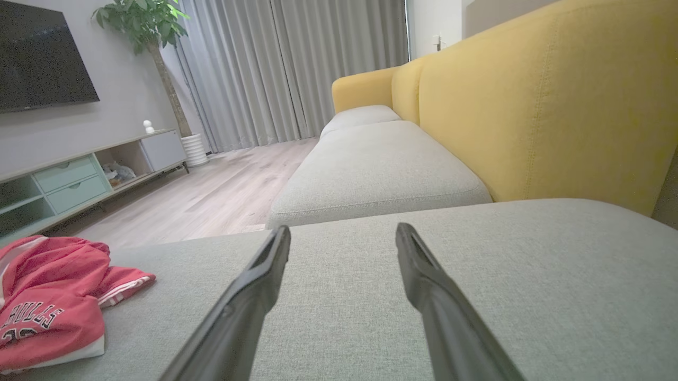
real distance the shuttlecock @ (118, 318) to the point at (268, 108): Shuttlecock not visible
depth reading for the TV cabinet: 5.8 feet
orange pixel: Not found
